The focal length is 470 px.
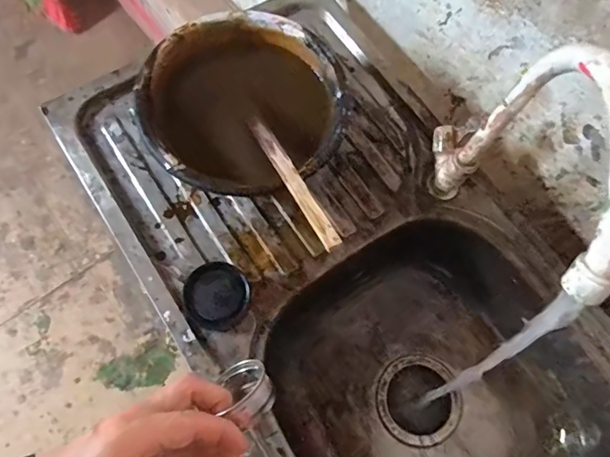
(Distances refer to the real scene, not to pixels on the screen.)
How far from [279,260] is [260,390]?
0.225 meters

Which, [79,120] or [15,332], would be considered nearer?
[79,120]

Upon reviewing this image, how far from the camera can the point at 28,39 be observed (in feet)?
4.931

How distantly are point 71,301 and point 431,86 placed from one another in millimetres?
1053

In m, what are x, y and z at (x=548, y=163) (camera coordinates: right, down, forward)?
(0.284, -0.076, 0.544)

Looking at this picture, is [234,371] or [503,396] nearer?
[234,371]

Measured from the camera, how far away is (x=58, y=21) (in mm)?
1489

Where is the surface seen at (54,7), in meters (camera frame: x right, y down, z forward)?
(-0.787, -0.694, 1.455)

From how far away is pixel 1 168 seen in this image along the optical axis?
1.403 metres

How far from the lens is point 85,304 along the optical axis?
120.1 cm

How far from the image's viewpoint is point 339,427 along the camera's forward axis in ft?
1.853

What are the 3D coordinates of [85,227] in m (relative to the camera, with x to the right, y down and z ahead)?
(-0.597, -0.003, 1.268)

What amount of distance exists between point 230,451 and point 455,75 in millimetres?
502

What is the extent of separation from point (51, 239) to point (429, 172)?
1104 millimetres

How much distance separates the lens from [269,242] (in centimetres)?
51.5

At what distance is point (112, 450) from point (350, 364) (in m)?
0.386

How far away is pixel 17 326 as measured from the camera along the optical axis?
1186 mm

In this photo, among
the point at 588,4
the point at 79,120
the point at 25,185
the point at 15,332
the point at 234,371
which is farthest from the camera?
the point at 25,185

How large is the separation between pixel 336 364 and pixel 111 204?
32.9cm

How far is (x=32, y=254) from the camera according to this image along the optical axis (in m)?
1.247

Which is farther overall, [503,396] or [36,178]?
[36,178]

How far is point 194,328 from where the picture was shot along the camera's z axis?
46.8 centimetres

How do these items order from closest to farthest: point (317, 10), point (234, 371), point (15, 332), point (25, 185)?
point (234, 371)
point (317, 10)
point (15, 332)
point (25, 185)
